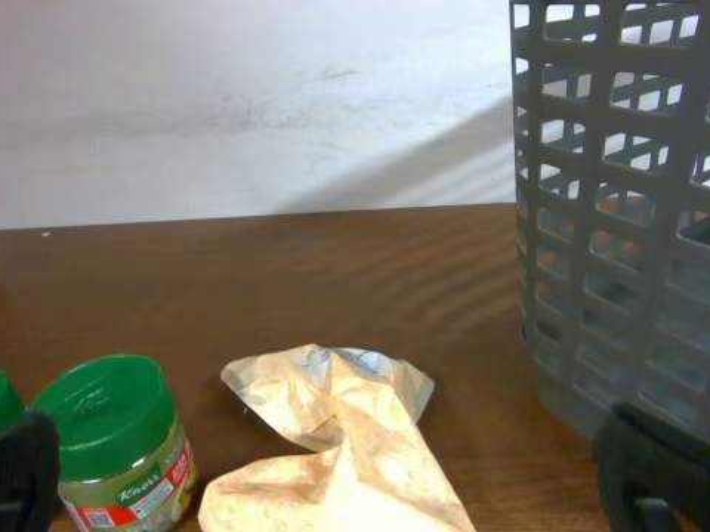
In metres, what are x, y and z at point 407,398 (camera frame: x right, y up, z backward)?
(0.032, -0.081, -0.295)

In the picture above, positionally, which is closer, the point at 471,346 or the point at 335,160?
the point at 471,346

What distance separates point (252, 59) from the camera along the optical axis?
54.5 cm

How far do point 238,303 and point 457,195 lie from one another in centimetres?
31.6

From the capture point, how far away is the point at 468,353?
0.375 meters

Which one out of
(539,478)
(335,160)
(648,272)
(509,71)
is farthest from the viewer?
(335,160)

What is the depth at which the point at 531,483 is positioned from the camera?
274mm

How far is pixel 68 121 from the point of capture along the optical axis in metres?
0.591

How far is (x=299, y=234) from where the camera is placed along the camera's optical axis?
0.582 meters

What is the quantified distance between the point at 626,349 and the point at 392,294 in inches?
9.53

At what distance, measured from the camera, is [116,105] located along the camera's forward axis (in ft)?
1.899

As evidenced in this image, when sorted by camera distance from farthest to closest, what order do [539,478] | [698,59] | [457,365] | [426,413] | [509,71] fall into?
[509,71] > [457,365] > [426,413] > [539,478] > [698,59]

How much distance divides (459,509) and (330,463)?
0.066m

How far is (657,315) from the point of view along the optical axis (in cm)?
20.7

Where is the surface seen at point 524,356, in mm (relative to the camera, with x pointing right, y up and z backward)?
(129, -69, -367)

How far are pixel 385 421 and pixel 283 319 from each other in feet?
0.655

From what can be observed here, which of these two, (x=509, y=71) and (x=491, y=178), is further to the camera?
(x=491, y=178)

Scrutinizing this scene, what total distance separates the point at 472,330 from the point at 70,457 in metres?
0.293

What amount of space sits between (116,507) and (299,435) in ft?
0.330

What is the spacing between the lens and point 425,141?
584mm

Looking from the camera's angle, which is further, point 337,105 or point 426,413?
point 337,105

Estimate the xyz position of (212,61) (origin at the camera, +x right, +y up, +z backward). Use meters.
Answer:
(-0.164, 0.235, -0.548)

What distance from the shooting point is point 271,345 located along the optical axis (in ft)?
1.320
